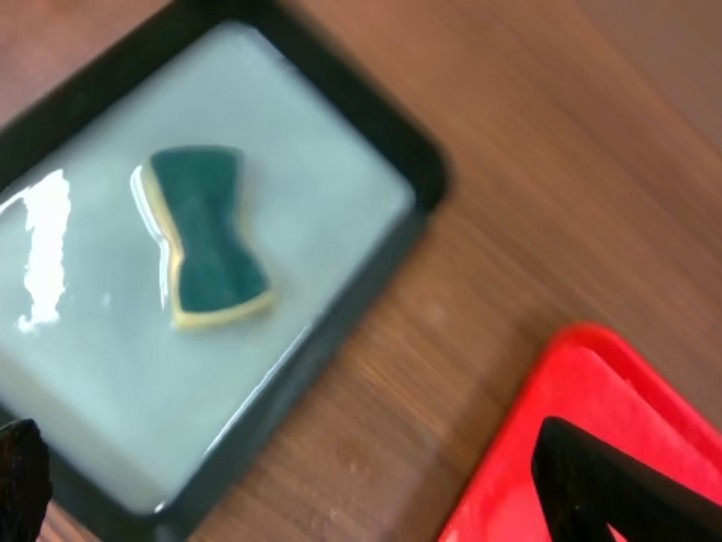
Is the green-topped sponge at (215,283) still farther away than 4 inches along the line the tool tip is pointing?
Yes
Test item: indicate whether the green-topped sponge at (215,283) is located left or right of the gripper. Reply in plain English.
With respect to the fingers, the green-topped sponge at (215,283) is located on the left.
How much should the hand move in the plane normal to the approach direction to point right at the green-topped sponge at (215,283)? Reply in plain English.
In the tool frame, pointing the fingers straight at the green-topped sponge at (215,283) calls for a shift of 1.5 inches to the left and 1.6 inches down.
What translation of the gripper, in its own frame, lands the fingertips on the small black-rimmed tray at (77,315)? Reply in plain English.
Using the gripper's own axes, the move from the fingertips to the small black-rimmed tray at (77,315) is 4.3 inches to the left, 2.3 inches down and 5.7 inches forward.
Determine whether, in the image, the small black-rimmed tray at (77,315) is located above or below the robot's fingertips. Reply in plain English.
The small black-rimmed tray at (77,315) appears above the robot's fingertips in the image.
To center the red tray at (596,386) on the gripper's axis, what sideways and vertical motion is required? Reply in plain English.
To line the gripper up with the red tray at (596,386) in its own frame, it should move 8.3 inches to the right and 5.7 inches down.
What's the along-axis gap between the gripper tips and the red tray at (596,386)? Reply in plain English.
The remaining forward travel before the fingers are even with the red tray at (596,386) is 7.7 inches.
